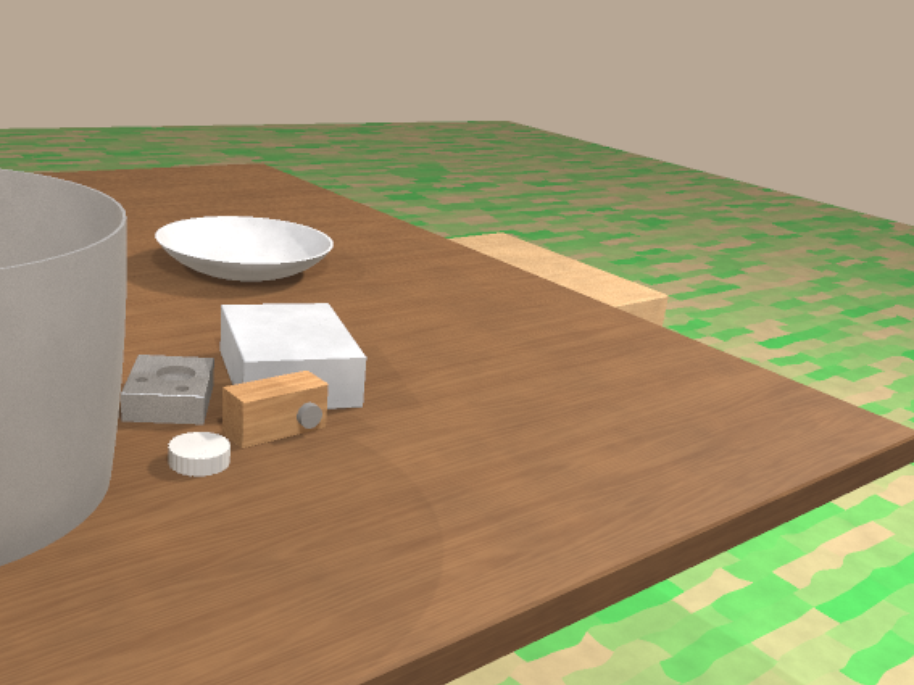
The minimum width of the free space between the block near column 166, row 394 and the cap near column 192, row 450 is 37 mm.
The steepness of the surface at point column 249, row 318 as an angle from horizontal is 0°.
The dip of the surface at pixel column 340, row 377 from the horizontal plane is 90°.
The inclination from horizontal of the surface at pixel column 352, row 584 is 0°.
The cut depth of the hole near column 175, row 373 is 6 mm.
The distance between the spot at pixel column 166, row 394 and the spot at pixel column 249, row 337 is 87 mm.
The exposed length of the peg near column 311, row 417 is 6 mm.
